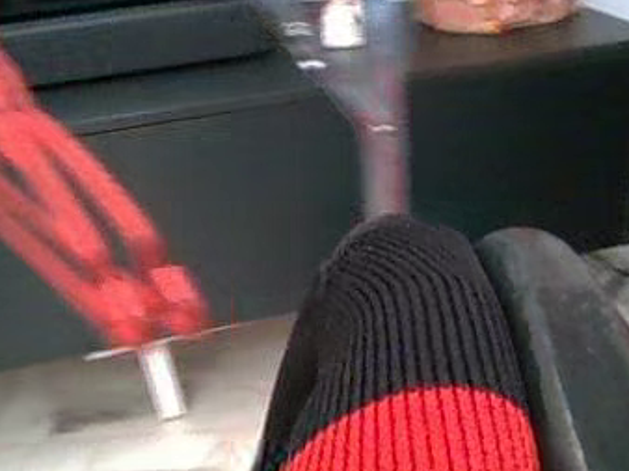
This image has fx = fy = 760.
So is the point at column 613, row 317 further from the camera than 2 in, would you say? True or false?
True
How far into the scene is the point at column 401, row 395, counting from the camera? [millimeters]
65 mm
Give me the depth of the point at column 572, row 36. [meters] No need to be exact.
1.08 m
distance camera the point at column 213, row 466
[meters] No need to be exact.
1.15 m
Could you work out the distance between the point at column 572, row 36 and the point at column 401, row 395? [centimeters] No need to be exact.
112 cm
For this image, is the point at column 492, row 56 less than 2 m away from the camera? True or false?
True
